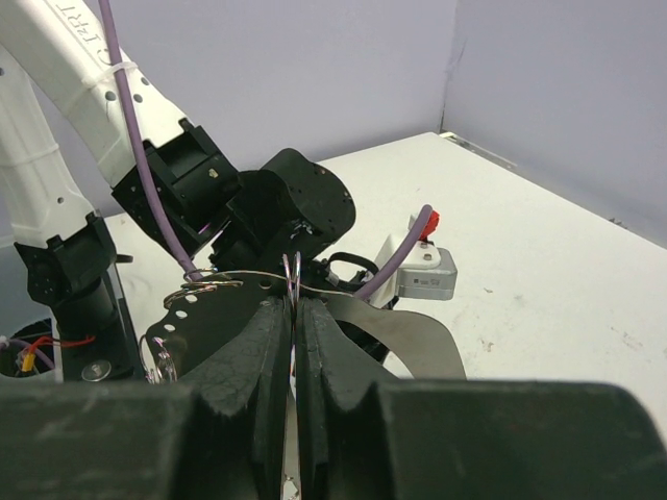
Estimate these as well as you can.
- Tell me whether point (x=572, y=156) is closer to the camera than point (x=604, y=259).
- Nope.
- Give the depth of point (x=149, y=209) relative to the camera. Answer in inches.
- Approximately 12.3 inches.
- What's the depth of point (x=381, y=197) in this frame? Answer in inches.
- About 31.2 inches from the camera.
